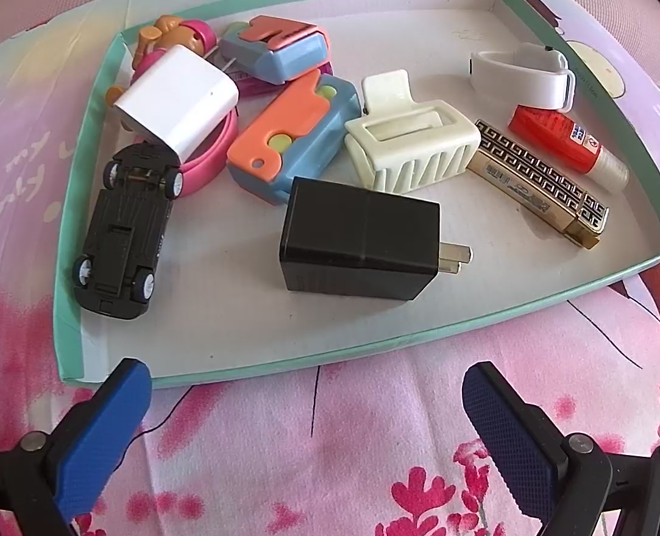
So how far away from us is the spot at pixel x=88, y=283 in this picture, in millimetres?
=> About 130 millimetres
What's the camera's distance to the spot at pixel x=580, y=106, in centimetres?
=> About 18.3 centimetres
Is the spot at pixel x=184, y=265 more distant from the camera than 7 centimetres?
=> Yes
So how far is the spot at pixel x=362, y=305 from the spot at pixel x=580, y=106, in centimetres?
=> About 19.0 centimetres
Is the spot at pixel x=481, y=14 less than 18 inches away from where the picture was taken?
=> Yes
